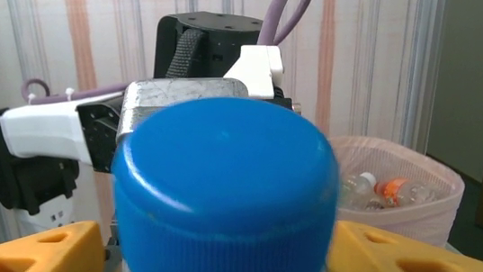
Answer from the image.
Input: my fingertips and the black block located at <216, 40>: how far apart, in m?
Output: 0.124m
